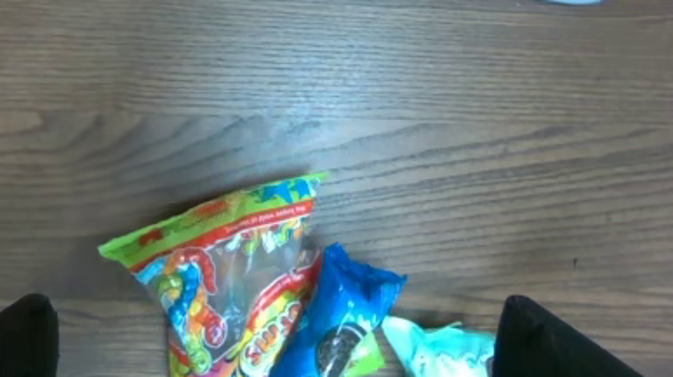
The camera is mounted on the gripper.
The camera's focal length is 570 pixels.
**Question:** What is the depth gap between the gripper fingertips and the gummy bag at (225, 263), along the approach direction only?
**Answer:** 19.0 centimetres

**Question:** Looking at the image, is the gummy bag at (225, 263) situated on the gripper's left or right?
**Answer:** Left

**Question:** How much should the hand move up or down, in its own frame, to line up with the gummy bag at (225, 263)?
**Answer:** 14.4 centimetres down

